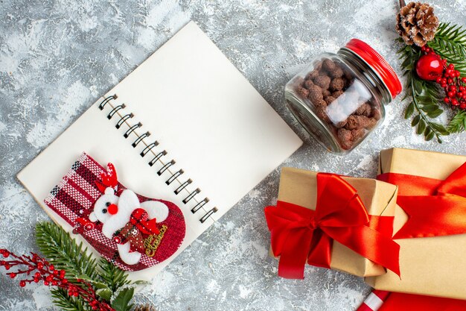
From the camera, how far is the surface at x=66, y=21? Reply in plain English.
It's about 751 millimetres away.
I'd like the distance from the camera to the red christmas stocking near x=116, y=216. Reply in plain English.
Roughly 733 millimetres.
How far off is the glass jar near x=343, y=95 from whoever took this picture? Reply in plain English.
Close to 675 millimetres.
How far does the camera sit from the surface at x=77, y=261? Reply in plain English.
Around 717 millimetres.
The brown paper wrapped gift near x=370, y=199 is how far from the camera? Reply in plain English.
Roughly 664 millimetres.
